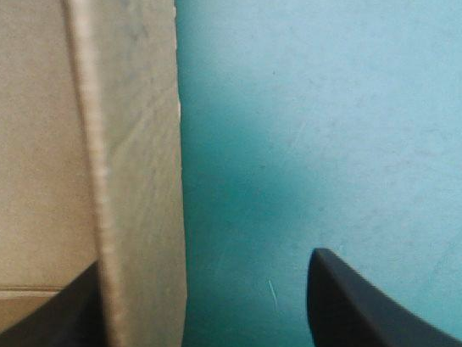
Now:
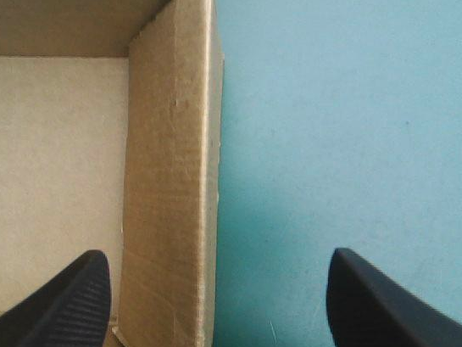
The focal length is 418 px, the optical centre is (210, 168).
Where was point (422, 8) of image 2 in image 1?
out of view
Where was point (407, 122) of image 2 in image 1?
out of view
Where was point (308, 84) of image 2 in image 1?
out of view
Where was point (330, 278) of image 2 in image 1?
on the gripper
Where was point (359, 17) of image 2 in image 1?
out of view
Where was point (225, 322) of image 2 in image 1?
[205, 283]
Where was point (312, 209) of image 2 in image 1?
[331, 119]
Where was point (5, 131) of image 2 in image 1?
out of view
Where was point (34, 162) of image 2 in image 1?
out of view
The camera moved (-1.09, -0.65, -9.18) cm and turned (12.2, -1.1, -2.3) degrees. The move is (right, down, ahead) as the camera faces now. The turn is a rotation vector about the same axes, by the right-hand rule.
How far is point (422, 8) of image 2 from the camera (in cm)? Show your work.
Match in image 1: out of view, so can't triangulate
Depth ≈ 27.6 cm
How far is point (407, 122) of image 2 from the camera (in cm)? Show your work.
Match in image 1: out of view, so can't triangulate
Depth ≈ 27.0 cm
